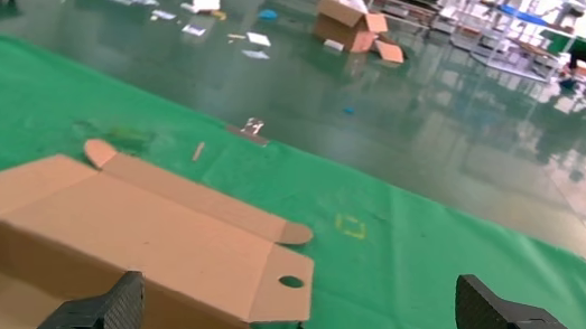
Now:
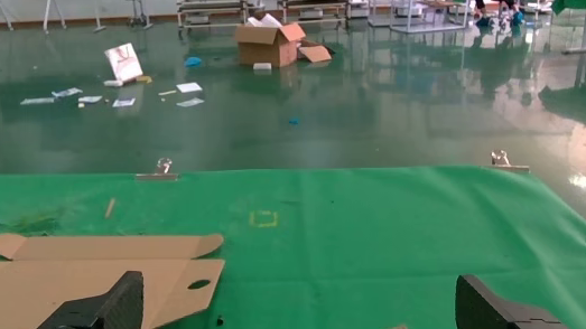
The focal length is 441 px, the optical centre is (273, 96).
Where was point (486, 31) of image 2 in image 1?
[567, 94]
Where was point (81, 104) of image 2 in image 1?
[154, 17]
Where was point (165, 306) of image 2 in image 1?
[257, 295]
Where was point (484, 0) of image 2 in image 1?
[579, 62]
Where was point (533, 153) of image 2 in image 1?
[575, 237]
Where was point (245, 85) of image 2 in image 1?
[309, 57]
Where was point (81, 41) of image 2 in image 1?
out of view
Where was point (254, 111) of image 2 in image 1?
[311, 85]
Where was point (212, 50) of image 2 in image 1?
[288, 10]
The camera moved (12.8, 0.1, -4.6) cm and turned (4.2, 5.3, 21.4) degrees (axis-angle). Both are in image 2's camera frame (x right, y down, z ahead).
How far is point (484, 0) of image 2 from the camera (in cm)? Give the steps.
In image 1: (579, 62)
Lens distortion: small
With the camera's turn undone = (579, 62) rotated by (-4.2, -5.3, -21.4) degrees = (495, 0)
Disparity in x = 495 − 484 = 11 px
Pixels from centre = 495 − 273 = 222 px
Depth = (focal length × move right − pixels from centre × move ahead) ÷ disparity = (441 × 12.8 − 222 × (-4.6)) ÷ 11 = (5644.8 − (-1021.2)) ÷ 11 = 6666 ÷ 11 = 606.0 cm
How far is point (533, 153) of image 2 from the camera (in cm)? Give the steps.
In image 1: (575, 237)
Lens distortion: small
With the camera's turn undone = (575, 237) rotated by (-4.2, -5.3, -21.4) degrees = (558, 154)
Disparity in x = 558 − 533 = 25 px
Pixels from centre = 558 − 273 = 285 px
Depth = (focal length × move right − pixels from centre × move ahead) ÷ disparity = (441 × 12.8 − 285 × (-4.6)) ÷ 25 = (5644.8 − (-1311)) ÷ 25 = 6955.8 ÷ 25 = 278.2 cm
